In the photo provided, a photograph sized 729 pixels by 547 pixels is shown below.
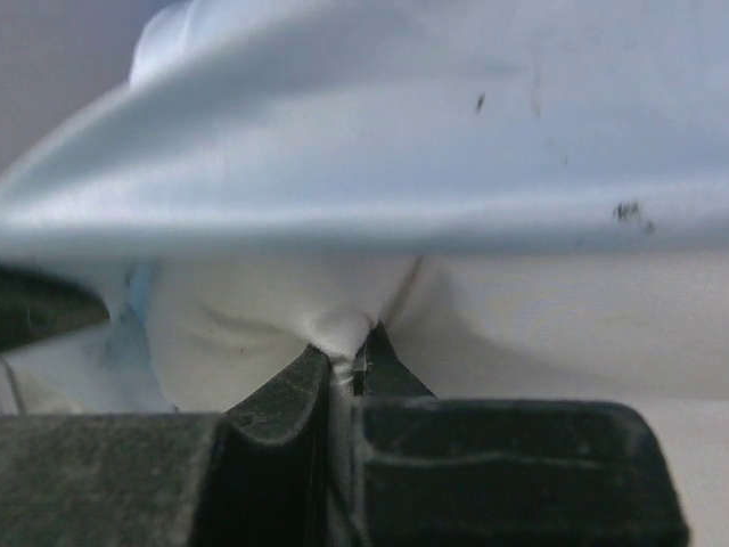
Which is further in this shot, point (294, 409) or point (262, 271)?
point (262, 271)

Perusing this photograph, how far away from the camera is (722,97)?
0.111m

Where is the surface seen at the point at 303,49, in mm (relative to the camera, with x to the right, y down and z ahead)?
(-14, -50, 111)

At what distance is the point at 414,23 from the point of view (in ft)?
0.368

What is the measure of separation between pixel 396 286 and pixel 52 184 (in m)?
0.081

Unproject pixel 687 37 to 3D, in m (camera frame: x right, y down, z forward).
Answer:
(0.076, -0.056, 0.113)

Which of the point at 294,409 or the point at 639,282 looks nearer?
the point at 294,409

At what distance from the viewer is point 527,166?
0.113m

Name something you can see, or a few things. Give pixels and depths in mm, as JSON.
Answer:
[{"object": "pillowcase", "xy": [432, 149], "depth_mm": 113}]

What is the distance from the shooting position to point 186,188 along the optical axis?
108 millimetres

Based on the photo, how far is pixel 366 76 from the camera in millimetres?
114

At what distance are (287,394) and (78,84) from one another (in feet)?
1.650

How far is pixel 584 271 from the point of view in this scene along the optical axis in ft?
0.409

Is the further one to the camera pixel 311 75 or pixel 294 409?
pixel 311 75

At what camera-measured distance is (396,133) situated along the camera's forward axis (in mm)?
113

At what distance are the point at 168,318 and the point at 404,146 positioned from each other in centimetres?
8.6

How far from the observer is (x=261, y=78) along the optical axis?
0.111 meters

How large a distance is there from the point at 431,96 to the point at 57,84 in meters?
0.477
